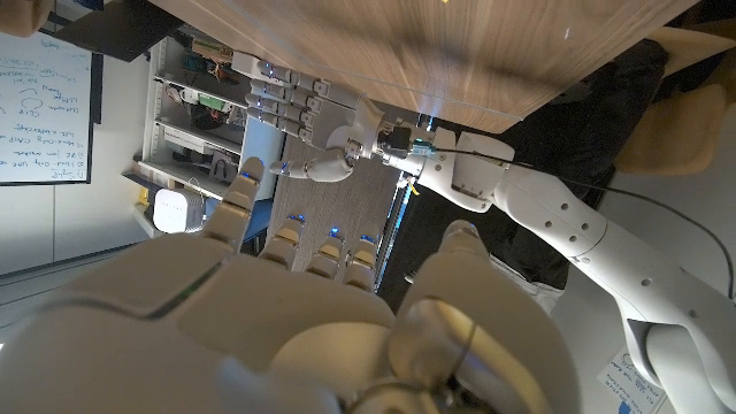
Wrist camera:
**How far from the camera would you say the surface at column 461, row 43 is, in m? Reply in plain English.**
Seen from the camera, the surface at column 461, row 43 lies at a depth of 0.27 m.

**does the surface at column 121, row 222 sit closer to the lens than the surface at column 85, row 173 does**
No

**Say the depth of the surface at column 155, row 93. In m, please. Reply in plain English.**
The camera is separated from the surface at column 155, row 93 by 1.92 m.

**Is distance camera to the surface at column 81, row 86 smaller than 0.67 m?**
No

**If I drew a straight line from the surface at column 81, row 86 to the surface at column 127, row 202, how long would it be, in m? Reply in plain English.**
The estimated distance from the surface at column 127, row 202 to the surface at column 81, row 86 is 0.88 m.

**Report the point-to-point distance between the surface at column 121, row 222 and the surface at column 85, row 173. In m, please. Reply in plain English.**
The distance of the surface at column 121, row 222 from the surface at column 85, row 173 is about 0.60 m.

